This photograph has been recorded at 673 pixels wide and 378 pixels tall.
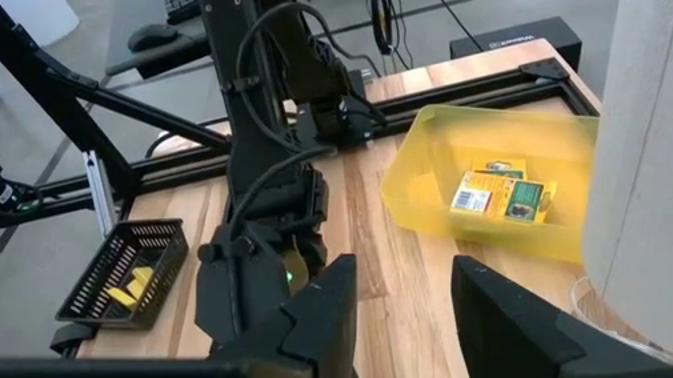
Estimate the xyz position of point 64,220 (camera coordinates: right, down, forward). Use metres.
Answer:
(-1.323, 0.154, 2.175)

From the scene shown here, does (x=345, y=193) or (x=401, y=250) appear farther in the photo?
(x=345, y=193)

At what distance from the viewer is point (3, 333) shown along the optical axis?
175.4 centimetres

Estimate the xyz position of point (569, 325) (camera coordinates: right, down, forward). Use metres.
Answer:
(0.037, 0.022, 0.065)

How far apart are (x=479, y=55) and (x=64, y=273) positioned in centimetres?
191.7

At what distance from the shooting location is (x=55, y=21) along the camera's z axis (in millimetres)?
3502

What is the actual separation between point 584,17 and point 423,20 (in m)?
0.922

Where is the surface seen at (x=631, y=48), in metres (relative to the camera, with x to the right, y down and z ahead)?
(0.125, -0.060, 0.175)

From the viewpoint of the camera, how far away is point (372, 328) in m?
0.477

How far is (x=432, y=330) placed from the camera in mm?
456

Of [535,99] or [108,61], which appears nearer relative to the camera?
[535,99]

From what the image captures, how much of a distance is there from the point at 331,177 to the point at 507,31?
1769 millimetres

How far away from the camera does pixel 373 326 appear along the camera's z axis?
477mm

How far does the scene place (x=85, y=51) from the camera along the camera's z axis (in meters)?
3.225

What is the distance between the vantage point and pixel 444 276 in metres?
0.499

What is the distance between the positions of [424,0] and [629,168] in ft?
9.846

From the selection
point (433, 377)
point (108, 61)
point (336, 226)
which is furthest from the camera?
point (108, 61)

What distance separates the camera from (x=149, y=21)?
3.677ft

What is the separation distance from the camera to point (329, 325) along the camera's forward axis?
69 millimetres

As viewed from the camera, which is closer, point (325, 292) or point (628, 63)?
point (325, 292)

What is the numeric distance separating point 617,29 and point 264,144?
0.805ft

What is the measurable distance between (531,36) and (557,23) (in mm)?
153

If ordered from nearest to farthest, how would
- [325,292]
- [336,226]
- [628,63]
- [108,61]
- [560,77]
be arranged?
[325,292]
[628,63]
[336,226]
[560,77]
[108,61]
